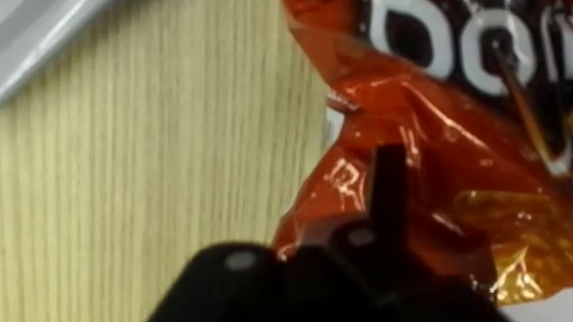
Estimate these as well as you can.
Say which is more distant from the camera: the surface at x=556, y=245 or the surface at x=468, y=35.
The surface at x=556, y=245.

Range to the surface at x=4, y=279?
287 millimeters.

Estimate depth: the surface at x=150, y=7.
238 millimeters.

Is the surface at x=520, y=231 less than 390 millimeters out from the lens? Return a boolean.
True

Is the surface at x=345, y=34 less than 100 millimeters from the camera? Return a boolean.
False

